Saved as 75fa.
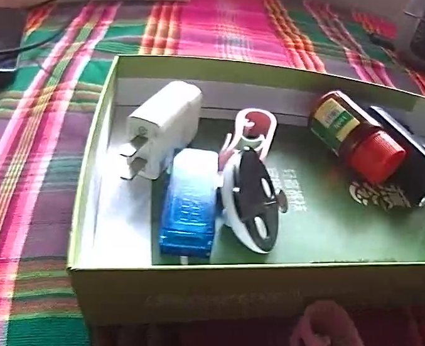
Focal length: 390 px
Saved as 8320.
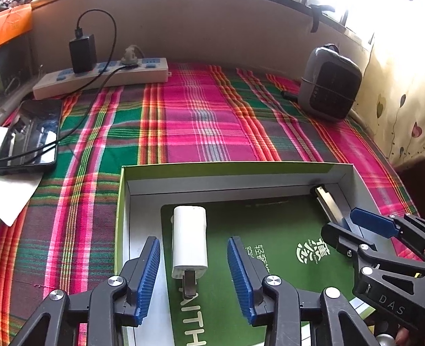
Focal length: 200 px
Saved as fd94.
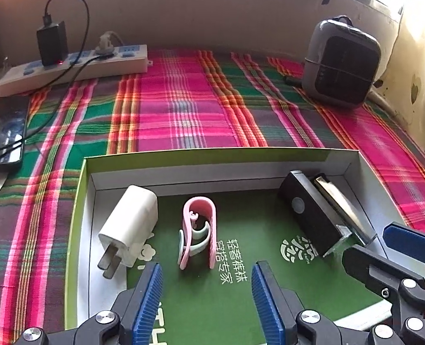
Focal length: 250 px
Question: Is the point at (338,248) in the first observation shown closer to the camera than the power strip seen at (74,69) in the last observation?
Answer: yes

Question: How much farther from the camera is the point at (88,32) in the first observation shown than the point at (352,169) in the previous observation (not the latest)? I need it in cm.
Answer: 12.6 centimetres

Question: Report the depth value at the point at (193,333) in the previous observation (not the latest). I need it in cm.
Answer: 9.9 centimetres

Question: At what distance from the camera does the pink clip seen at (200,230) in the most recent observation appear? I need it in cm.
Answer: 16.8 centimetres

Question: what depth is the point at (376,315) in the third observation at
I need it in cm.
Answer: 13.9 centimetres

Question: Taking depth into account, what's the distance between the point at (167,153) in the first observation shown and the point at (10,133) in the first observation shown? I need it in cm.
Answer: 10.7 centimetres

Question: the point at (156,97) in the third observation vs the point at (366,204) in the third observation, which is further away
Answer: the point at (156,97) in the third observation

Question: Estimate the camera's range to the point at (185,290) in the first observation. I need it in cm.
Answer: 12.0 centimetres

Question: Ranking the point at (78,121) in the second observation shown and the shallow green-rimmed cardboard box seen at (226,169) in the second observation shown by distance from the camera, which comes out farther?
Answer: the point at (78,121) in the second observation shown

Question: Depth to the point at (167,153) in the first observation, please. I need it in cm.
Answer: 18.4 centimetres

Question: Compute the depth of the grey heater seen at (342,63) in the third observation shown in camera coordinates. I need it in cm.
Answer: 31.7 centimetres

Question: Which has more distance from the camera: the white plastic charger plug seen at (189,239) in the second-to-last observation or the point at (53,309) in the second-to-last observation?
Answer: the white plastic charger plug seen at (189,239) in the second-to-last observation

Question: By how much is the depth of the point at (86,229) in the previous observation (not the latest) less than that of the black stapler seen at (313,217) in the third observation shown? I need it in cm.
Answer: 4.1 centimetres

